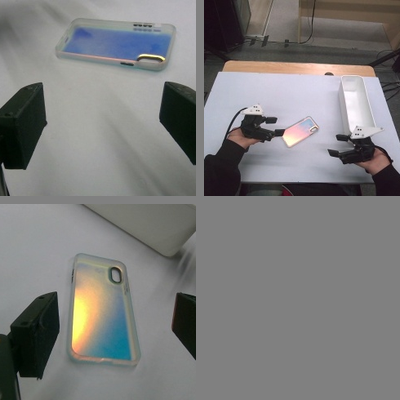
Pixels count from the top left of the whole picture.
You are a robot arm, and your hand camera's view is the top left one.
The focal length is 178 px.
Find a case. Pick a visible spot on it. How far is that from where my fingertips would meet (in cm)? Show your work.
Where the fingertips would meet: pixel (104, 108), depth ≈ 11.2 cm
Case: pixel (117, 43), depth ≈ 23.6 cm
Forward = object depth - fingertip depth = 23.6 - 11.2 = 12.4 cm
Right of the fingertips ≈ 2.8 cm
Down from the fingertips ≈ -8.0 cm
Straight-line distance = √(forward² + right² + down²) = √(12.4² + 2.8² + (-8.0)²) = 15.0 cm
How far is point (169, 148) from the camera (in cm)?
15.0
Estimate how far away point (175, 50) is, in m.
0.208
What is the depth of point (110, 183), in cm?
14.5
